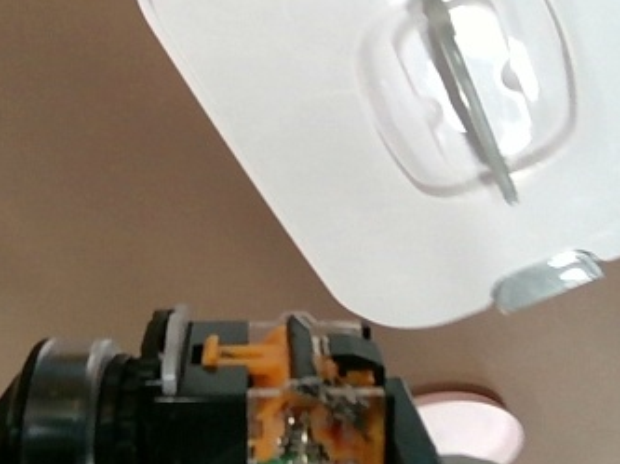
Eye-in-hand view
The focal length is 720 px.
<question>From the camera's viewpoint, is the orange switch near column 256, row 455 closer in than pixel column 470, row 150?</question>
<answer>yes</answer>
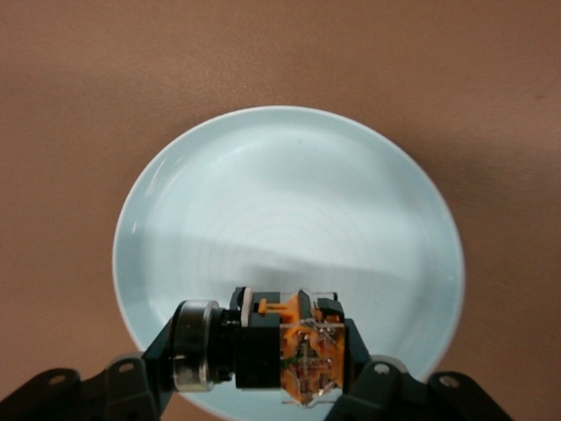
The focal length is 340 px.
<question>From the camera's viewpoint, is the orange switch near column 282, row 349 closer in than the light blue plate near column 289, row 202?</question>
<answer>yes</answer>
